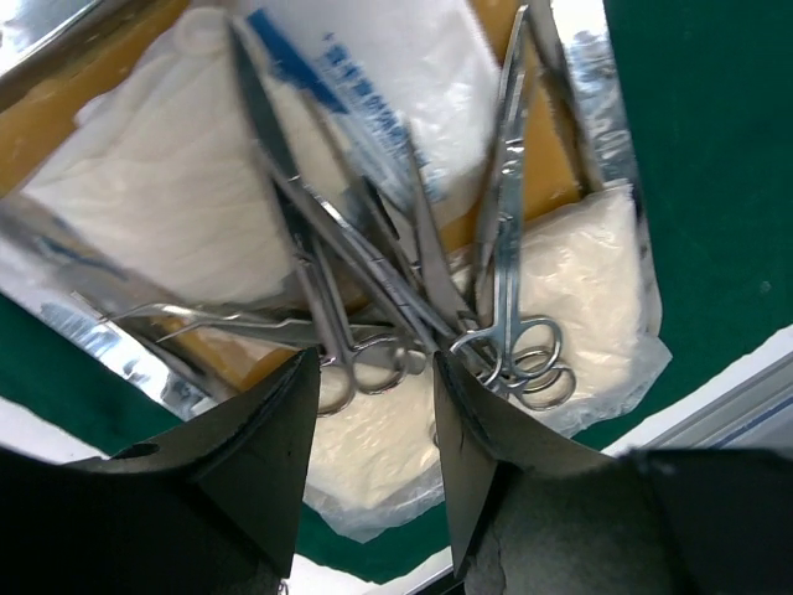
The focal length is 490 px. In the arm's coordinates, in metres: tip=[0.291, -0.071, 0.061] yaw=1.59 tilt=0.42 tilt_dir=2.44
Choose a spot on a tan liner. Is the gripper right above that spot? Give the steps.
Tan liner: pixel (50, 138)
Spot straight below the gripper: (355, 301)
Offset right in the image: about -0.080 m
Offset up in the image: about 0.063 m
Image right, in the arm's axes = (cos(yaw), sin(yaw)) = (cos(1.59), sin(1.59)) = (-0.019, 1.000)
Image up, in the arm's axes = (-sin(yaw), cos(yaw)) = (-1.000, -0.019)
Move = offset right * image right + offset up * image up = -0.080 * (-0.019, 1.000) + 0.063 * (-1.000, -0.019) = (-0.061, -0.081) m
New position = tip + move = (0.291, -0.071) + (-0.061, -0.081) = (0.230, -0.152) m
Distance to move = sqrt((-0.061)^2 + (-0.081)^2) = 0.101 m
Lined up (within 0.02 m)? 0.101 >= 0.02, so no
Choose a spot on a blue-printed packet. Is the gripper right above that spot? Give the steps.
Blue-printed packet: pixel (397, 87)
Spot straight below the gripper: (355, 301)
Offset right in the image: about 0.012 m
Offset up in the image: about 0.073 m
Image right, in the arm's axes = (cos(yaw), sin(yaw)) = (cos(1.59), sin(1.59)) = (-0.019, 1.000)
Image up, in the arm's axes = (-sin(yaw), cos(yaw)) = (-1.000, -0.019)
Move = offset right * image right + offset up * image up = 0.012 * (-0.019, 1.000) + 0.073 * (-1.000, -0.019) = (-0.073, 0.011) m
New position = tip + move = (0.291, -0.071) + (-0.073, 0.011) = (0.218, -0.060) m
Distance to move = sqrt((-0.073)^2 + 0.011^2) = 0.074 m
Lined up (within 0.02 m)? 0.074 >= 0.02, so no
